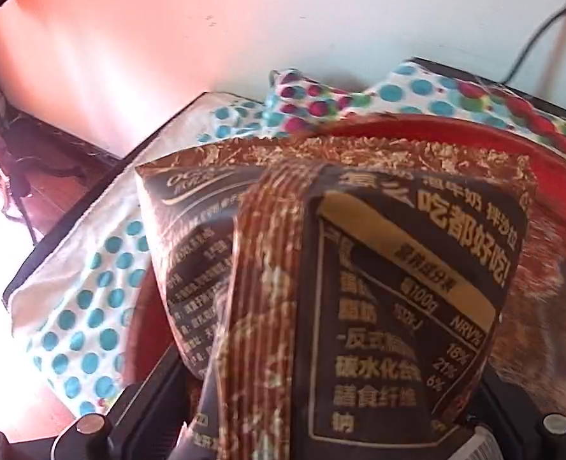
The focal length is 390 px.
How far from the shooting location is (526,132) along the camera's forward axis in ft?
0.972

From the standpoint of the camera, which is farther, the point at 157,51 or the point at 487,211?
the point at 157,51

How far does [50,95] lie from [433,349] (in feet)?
4.909

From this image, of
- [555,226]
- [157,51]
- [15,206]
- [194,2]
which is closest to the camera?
[555,226]

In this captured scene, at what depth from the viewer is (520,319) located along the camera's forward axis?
0.635ft

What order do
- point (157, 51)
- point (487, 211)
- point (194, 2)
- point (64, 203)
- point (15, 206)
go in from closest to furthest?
1. point (487, 211)
2. point (194, 2)
3. point (157, 51)
4. point (15, 206)
5. point (64, 203)

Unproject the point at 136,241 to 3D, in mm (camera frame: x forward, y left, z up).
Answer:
(454, 178, -14)

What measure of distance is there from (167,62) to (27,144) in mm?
1173

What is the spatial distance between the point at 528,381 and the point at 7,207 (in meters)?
1.470

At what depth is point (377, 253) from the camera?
0.064 meters

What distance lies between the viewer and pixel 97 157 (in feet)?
4.062

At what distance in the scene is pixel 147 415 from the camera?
0.076m

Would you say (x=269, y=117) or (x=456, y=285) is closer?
(x=456, y=285)

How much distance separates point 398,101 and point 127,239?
34.6 cm

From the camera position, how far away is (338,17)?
1.380 ft

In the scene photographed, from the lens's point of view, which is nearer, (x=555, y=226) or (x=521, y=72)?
(x=555, y=226)

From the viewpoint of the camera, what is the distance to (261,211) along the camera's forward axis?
64 millimetres

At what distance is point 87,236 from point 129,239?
7.0 centimetres

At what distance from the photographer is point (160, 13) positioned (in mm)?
585

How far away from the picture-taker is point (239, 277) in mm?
63

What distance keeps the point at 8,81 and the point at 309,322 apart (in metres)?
1.998

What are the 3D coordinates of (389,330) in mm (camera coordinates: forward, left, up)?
(62, -18, -17)

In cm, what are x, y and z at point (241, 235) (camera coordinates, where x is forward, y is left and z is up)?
(6.4, 0.7, -0.1)
